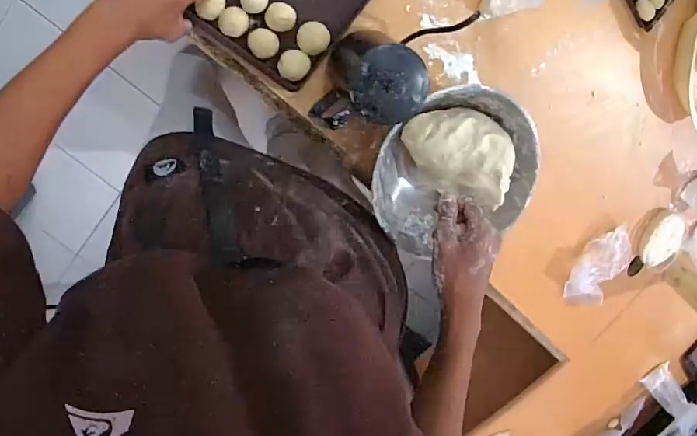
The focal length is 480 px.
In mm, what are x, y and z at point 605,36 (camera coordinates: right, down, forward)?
(397, -250, 605)

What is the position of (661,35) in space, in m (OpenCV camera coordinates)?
(0.544, -0.273, 0.634)

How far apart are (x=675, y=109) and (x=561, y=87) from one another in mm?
293

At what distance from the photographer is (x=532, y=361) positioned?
960mm

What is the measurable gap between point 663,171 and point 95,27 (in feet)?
2.950

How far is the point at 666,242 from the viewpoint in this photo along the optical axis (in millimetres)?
786

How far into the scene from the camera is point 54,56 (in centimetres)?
31.9

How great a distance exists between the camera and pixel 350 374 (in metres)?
0.329

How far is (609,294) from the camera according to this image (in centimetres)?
86.3

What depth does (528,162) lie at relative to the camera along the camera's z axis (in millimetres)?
583

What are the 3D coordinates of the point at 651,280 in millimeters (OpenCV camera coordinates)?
(651, 152, 865)

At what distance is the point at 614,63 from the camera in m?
0.626

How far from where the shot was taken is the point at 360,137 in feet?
1.961

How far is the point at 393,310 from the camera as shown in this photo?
495mm
